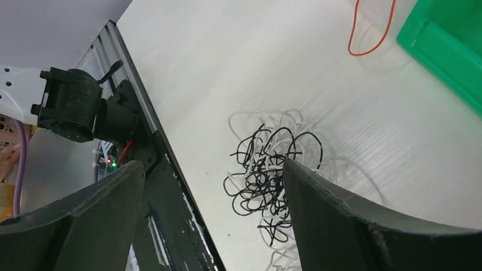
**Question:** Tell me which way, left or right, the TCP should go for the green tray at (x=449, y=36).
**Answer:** right

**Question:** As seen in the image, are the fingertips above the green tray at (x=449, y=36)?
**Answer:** no

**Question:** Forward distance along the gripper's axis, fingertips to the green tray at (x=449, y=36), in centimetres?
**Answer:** 9.8

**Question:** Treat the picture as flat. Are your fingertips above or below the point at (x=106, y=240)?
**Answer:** above

